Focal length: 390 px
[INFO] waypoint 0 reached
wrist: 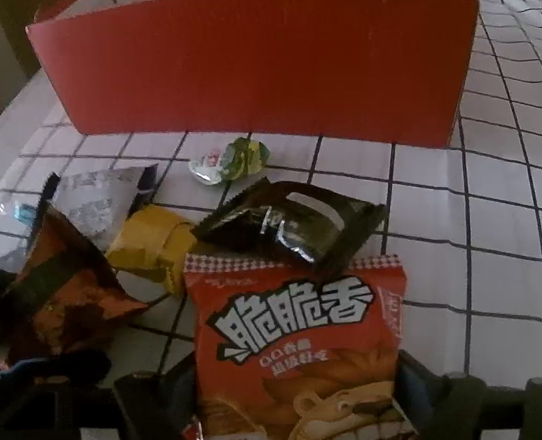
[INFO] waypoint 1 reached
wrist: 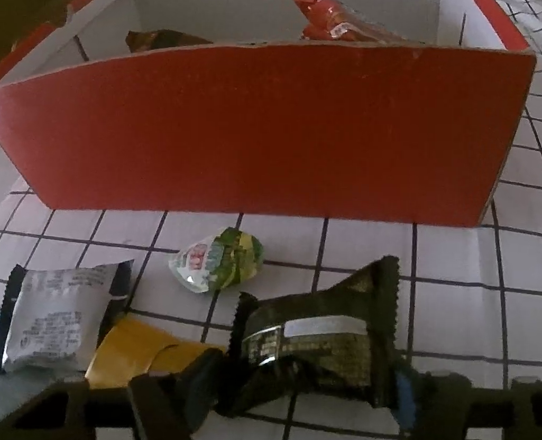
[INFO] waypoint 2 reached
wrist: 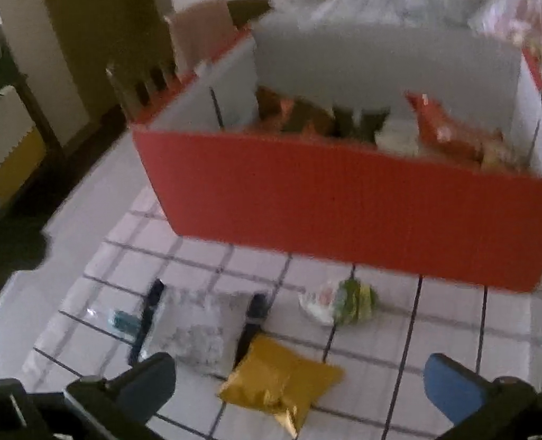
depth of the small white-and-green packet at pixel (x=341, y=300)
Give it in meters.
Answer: 0.235
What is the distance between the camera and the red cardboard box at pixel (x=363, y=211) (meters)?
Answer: 0.226
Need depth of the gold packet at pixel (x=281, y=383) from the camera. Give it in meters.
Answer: 0.196
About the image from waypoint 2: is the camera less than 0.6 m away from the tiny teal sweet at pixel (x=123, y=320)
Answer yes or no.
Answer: yes
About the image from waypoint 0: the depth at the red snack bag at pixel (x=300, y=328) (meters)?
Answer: 0.127
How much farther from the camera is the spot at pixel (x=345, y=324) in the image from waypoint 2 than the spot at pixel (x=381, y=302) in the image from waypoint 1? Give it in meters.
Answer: 0.110
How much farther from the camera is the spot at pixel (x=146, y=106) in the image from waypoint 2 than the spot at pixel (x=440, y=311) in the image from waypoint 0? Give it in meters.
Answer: 0.632
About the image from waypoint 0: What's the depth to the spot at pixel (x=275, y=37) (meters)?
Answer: 0.193
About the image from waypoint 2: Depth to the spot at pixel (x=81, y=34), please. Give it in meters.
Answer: 1.935
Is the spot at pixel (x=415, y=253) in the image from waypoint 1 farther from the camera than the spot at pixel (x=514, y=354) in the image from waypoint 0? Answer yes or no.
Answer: yes
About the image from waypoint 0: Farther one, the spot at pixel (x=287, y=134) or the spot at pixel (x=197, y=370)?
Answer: spot at pixel (x=287, y=134)
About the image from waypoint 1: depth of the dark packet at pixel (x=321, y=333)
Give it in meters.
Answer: 0.121
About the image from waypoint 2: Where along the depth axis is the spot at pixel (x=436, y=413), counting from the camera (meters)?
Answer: 0.188
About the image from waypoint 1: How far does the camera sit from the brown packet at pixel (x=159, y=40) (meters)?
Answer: 0.238
